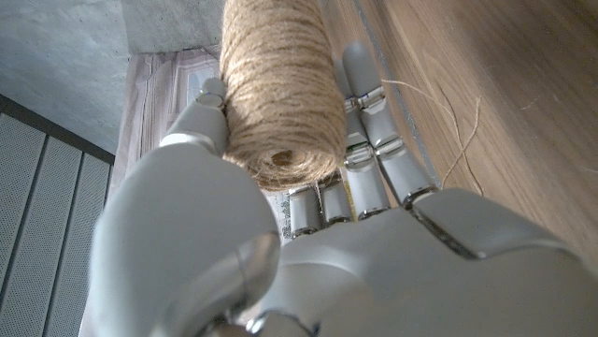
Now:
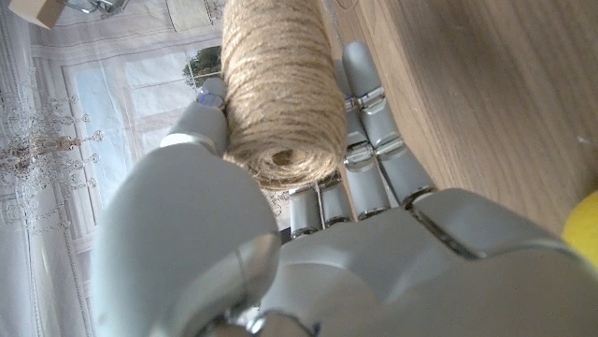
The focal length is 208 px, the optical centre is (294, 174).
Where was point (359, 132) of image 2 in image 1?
moved
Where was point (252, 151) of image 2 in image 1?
moved
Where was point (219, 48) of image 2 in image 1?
hidden
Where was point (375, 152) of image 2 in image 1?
moved
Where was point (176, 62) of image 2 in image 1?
hidden
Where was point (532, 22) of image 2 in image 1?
out of view
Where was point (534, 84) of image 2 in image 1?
out of view
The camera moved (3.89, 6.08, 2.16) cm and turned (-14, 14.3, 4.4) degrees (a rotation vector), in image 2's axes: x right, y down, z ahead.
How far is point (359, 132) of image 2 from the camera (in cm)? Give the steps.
In image 1: it moved, so can't triangulate
Depth by eye ≈ 11.1 cm
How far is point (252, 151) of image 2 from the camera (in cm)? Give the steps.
In image 1: it moved, so can't triangulate
Depth by eye ≈ 9.0 cm
